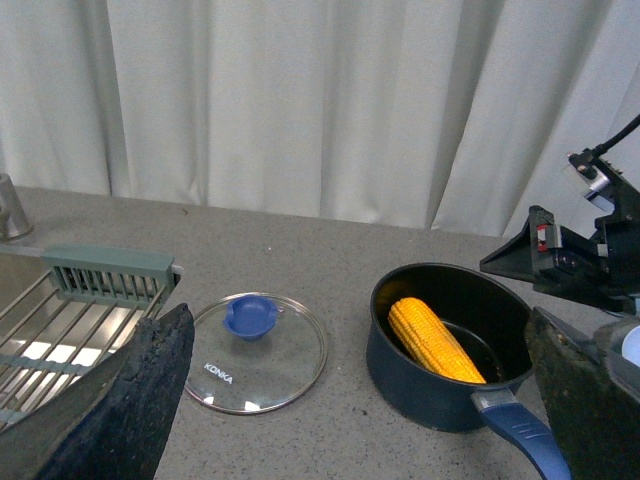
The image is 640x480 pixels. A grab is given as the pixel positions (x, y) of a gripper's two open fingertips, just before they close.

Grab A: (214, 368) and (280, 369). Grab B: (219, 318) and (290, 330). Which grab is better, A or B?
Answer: B

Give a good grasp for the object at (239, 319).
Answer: [[215, 338], [286, 331]]

